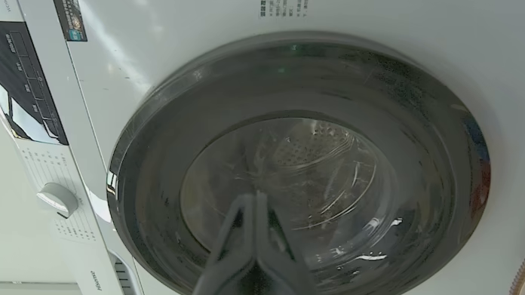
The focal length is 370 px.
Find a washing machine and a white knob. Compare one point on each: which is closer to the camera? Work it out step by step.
Washing machine: at (395, 74), depth ≈ 35.8 cm
White knob: at (53, 195), depth ≈ 52.3 cm
Depths: 35.8 < 52.3
Answer: washing machine
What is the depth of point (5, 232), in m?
1.429
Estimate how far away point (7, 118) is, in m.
0.461
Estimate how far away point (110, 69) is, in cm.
40.6
